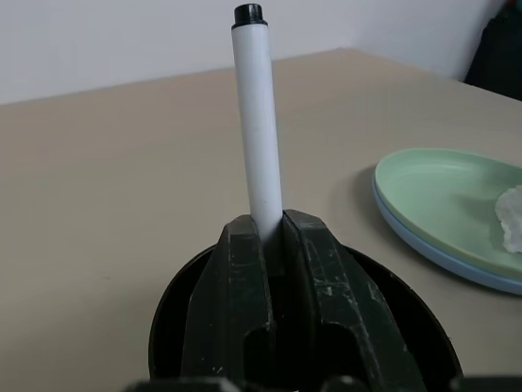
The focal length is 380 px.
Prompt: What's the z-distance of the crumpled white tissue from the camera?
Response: 312 mm from the camera.

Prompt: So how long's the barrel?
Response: It comes to about 59 mm.

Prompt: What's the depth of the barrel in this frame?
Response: Looks like 96 mm.

